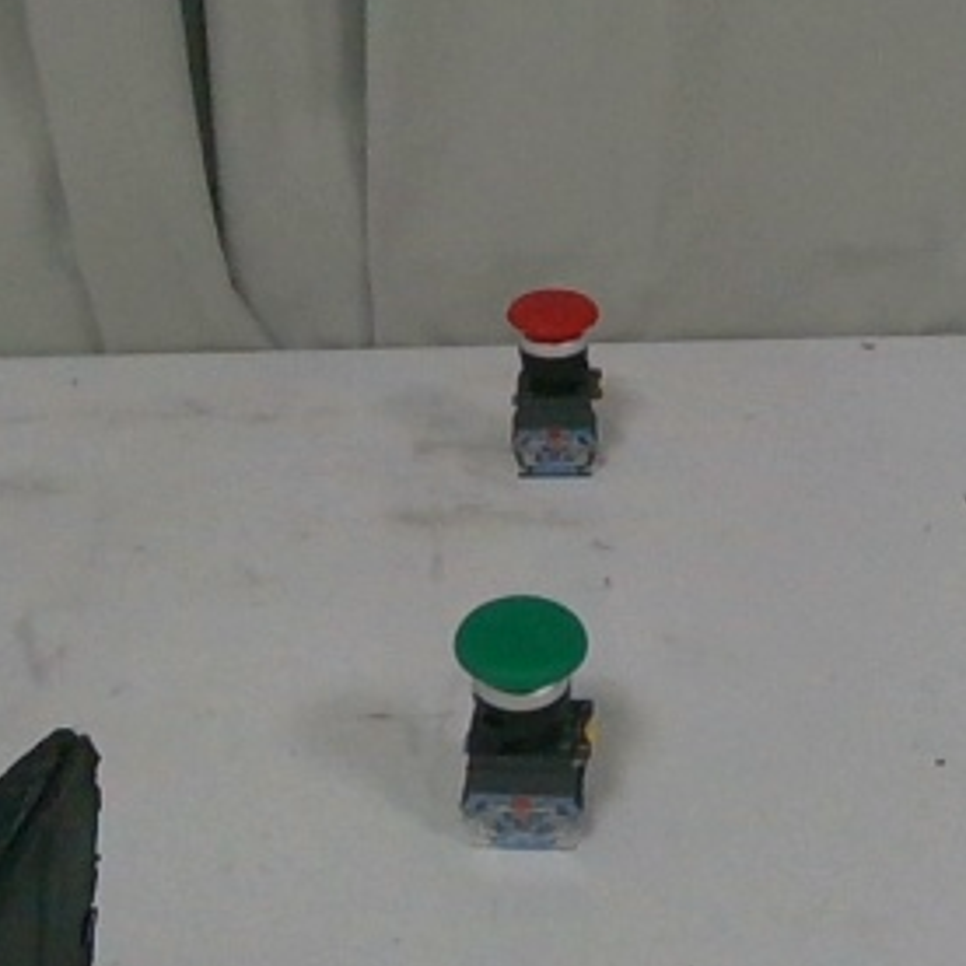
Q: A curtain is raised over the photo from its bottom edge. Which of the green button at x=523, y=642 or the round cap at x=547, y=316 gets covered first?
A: the green button
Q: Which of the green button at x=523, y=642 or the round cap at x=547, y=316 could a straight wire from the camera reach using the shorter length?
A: the green button
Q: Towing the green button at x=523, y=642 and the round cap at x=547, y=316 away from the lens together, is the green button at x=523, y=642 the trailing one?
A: yes
